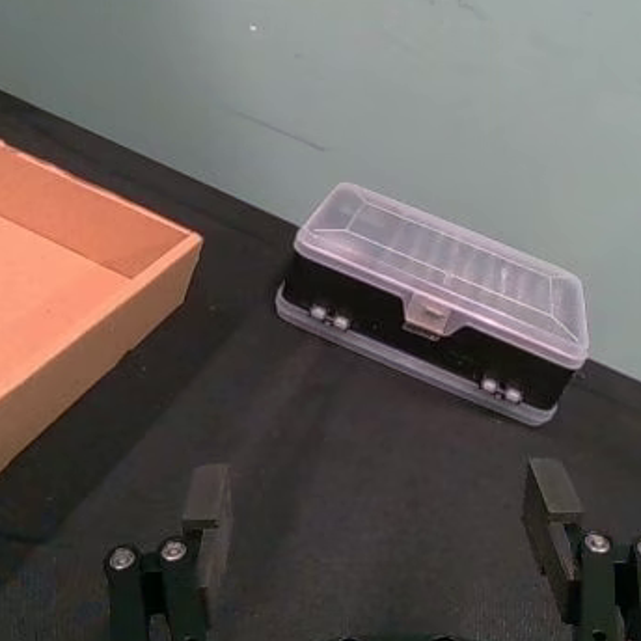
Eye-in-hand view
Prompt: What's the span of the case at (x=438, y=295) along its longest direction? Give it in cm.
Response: It's about 15.1 centimetres long.

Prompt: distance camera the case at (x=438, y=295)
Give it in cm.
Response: The case at (x=438, y=295) sits about 36.0 centimetres away.

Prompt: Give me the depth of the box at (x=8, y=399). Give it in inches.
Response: About 9.0 inches.

